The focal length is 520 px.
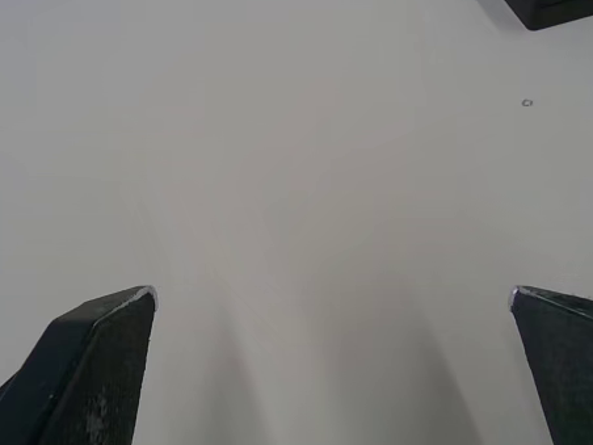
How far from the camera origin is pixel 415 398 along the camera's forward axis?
11.9cm

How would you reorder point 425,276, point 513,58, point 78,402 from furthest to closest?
point 513,58
point 425,276
point 78,402

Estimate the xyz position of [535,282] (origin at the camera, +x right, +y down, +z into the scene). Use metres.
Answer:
(0.059, 0.015, 0.128)

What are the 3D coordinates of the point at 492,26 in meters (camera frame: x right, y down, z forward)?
(0.071, -0.070, 0.191)

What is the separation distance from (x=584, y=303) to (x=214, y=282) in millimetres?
94

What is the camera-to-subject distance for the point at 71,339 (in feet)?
0.23

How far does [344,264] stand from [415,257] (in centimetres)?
1.9

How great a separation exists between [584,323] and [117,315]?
71 mm

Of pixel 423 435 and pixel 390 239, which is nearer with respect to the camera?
pixel 423 435

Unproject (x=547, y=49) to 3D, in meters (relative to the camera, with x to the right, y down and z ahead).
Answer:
(0.086, -0.059, 0.180)

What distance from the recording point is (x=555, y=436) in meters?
0.08

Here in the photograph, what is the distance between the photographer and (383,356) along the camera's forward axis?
0.13 m

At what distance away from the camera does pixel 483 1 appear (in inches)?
7.87

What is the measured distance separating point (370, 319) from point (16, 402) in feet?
0.29

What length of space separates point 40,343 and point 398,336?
8.5 centimetres

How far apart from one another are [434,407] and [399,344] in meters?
0.02

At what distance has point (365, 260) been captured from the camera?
14.2cm

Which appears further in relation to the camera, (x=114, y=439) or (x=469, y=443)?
(x=469, y=443)

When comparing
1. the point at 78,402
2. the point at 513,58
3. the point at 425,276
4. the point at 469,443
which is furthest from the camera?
the point at 513,58

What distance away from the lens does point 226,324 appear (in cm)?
13.7

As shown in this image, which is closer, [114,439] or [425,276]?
[114,439]

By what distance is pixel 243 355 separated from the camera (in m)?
0.13

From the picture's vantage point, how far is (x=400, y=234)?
0.14 metres
